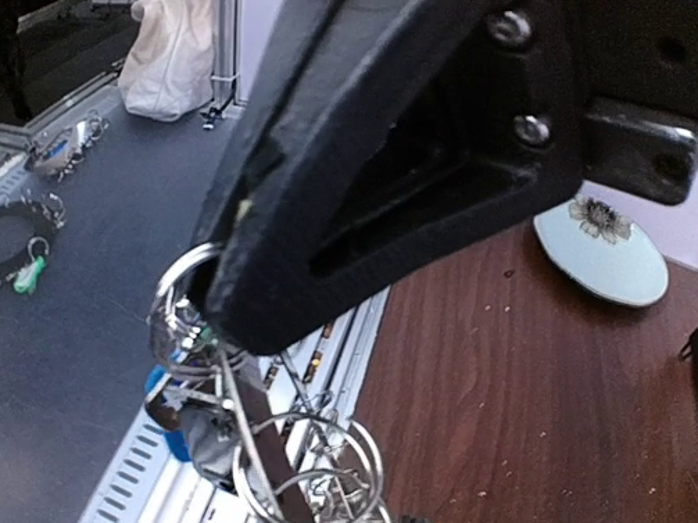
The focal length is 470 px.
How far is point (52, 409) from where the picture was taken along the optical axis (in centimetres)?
31.6

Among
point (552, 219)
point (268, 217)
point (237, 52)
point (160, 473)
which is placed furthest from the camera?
point (237, 52)

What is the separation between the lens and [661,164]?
3.03 inches

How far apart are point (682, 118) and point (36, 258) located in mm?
519

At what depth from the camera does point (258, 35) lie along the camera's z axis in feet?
2.01

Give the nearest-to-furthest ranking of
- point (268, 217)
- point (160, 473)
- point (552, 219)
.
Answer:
point (268, 217), point (160, 473), point (552, 219)

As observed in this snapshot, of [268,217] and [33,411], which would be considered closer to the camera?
[268,217]

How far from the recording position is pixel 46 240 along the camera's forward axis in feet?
1.44

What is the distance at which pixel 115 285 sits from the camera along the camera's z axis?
414 mm

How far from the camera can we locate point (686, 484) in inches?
13.01

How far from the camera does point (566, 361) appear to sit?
0.42 meters

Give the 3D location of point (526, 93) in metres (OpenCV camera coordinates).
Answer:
(0.030, -0.028, 0.072)

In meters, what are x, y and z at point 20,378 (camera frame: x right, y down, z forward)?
(-0.283, 0.096, 0.328)

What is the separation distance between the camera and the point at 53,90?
217.5 cm

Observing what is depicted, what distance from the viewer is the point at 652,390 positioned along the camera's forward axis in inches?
16.03

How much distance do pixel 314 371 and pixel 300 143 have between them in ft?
1.13

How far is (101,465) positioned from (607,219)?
64.5 cm

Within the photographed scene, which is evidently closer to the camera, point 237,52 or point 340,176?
point 340,176

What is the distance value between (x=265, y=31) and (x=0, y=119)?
1909 mm

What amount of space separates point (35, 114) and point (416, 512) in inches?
99.61

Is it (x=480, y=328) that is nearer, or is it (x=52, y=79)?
(x=480, y=328)

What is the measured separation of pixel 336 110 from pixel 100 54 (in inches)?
129.72

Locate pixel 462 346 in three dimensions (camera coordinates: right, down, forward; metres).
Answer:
(0.105, 0.078, 0.422)
